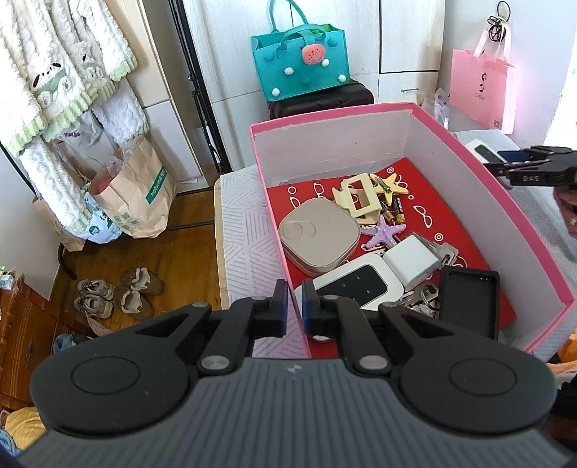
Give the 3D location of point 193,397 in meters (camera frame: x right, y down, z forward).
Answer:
(-0.021, 0.038, 0.046)

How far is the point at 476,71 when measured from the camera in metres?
0.705

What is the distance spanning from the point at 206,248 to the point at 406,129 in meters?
1.014

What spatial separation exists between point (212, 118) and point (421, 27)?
98.3cm

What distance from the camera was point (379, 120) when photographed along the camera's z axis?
11.50 inches

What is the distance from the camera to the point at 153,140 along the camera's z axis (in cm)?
108.1

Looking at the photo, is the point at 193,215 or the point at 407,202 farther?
the point at 193,215

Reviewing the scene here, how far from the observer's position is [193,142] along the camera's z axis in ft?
3.904

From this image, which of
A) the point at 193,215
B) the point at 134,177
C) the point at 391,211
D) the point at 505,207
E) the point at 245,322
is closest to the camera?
the point at 245,322

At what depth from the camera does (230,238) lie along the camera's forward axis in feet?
1.014

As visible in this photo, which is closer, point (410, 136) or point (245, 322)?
point (245, 322)

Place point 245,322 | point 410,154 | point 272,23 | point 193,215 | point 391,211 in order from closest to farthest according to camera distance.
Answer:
1. point 245,322
2. point 391,211
3. point 410,154
4. point 272,23
5. point 193,215

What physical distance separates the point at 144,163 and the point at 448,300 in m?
1.049

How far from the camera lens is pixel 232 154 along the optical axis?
1.137m

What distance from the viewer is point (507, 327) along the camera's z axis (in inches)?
7.27

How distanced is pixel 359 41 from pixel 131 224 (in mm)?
1141

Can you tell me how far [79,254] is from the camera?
3.952 feet

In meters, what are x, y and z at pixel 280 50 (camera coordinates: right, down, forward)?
(-0.031, -0.500, 0.671)

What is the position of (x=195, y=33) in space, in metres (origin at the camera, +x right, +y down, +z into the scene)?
(-0.324, -0.641, 0.706)

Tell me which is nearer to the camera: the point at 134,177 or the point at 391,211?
the point at 391,211

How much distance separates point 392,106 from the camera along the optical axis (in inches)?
11.04

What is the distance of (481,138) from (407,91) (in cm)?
82.8

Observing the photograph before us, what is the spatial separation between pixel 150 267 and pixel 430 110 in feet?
4.977
